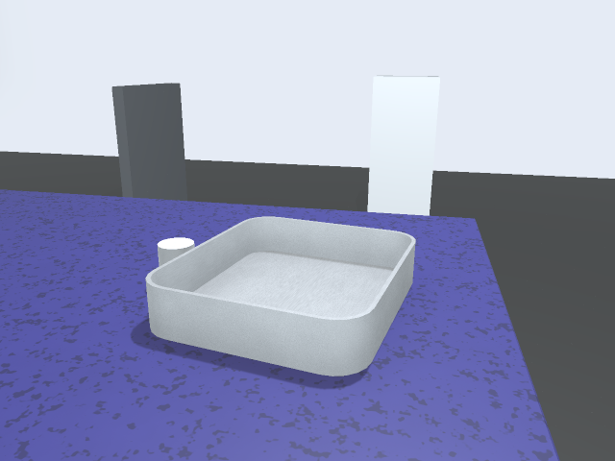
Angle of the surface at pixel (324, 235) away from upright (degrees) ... 0°
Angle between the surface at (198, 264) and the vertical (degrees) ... 0°
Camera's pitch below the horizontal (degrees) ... 17°
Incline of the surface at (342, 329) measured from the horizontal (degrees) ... 90°
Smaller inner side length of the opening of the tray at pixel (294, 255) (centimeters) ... 19.6 centimetres
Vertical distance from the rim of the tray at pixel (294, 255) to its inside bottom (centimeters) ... 4.3 centimetres
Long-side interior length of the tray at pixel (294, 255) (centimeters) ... 22.5 centimetres
